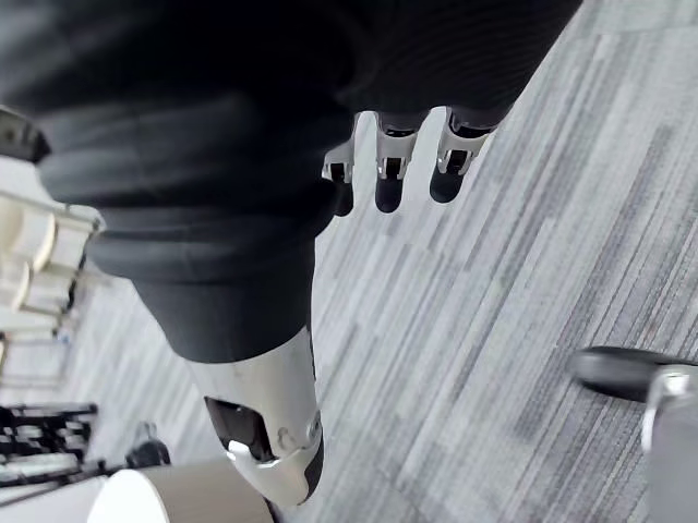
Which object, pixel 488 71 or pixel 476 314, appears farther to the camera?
pixel 476 314

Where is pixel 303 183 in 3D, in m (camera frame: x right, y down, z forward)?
(-0.007, -0.016, 0.059)

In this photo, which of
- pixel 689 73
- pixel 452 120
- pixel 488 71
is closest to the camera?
pixel 488 71

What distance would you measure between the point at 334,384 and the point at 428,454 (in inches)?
10.51

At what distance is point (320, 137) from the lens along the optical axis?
5.7 cm

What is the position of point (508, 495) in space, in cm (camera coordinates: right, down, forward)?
(27.4, 36.2, 53.6)

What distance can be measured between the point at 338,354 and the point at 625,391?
1.786ft

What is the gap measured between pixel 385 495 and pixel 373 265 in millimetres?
491

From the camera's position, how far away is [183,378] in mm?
1365

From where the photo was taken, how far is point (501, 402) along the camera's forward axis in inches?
22.66

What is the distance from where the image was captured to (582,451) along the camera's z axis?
49.0 cm

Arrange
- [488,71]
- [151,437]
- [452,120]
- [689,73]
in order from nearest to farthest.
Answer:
[488,71]
[452,120]
[689,73]
[151,437]

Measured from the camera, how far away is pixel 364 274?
0.81 m

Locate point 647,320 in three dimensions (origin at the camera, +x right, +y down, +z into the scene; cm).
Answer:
(45.3, 6.9, 48.2)

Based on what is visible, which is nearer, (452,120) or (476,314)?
(452,120)

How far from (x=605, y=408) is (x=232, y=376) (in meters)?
0.62

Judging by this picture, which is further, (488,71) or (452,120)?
(452,120)

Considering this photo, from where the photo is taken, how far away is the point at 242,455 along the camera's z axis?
79 millimetres

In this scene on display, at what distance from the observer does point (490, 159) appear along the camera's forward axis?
0.66 metres

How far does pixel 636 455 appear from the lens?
450 millimetres

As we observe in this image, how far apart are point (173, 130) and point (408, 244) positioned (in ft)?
2.40

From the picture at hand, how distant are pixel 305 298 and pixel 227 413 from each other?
31 millimetres

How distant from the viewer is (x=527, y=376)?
560mm
